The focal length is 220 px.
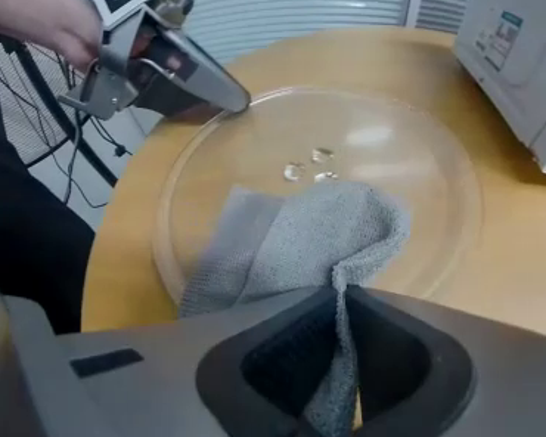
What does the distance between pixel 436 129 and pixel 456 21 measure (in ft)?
2.071

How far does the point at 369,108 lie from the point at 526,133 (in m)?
0.164

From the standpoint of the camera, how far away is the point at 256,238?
0.142 meters

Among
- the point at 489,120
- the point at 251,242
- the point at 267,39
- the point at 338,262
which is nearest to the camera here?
the point at 338,262

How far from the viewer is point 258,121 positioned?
21.4 cm

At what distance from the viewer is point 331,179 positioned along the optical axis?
0.533ft

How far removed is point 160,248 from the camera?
6.32 inches

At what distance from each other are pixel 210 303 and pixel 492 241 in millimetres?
192

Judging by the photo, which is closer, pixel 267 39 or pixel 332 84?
pixel 332 84

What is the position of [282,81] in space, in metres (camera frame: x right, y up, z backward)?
(0.005, 0.179, -0.265)

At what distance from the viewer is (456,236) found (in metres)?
0.117

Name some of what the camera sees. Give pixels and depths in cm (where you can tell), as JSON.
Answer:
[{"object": "grey cloth", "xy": [301, 238], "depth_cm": 12.9}, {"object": "glass", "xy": [412, 183]}]

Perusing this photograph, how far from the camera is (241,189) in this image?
16.9cm

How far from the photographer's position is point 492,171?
5.28 inches

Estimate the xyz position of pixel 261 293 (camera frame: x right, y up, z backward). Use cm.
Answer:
(-0.7, -4.1, -12.7)

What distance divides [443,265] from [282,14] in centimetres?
74.4

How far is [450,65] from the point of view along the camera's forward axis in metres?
0.241

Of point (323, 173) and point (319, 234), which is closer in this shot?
point (319, 234)
